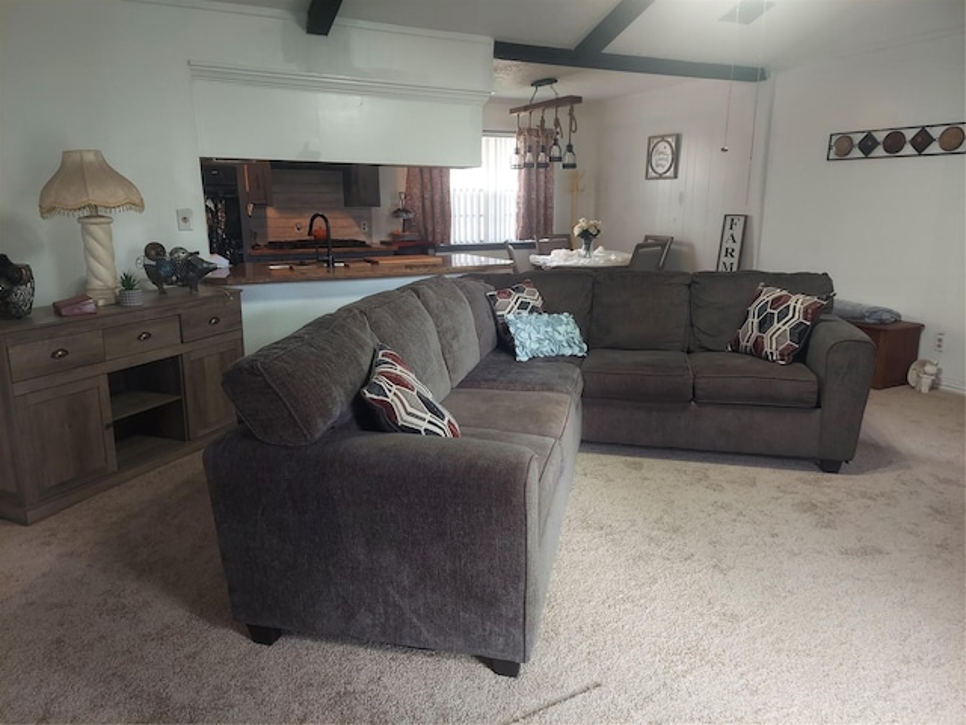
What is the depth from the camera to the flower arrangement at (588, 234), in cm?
619.9
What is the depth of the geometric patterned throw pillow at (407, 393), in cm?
200.4
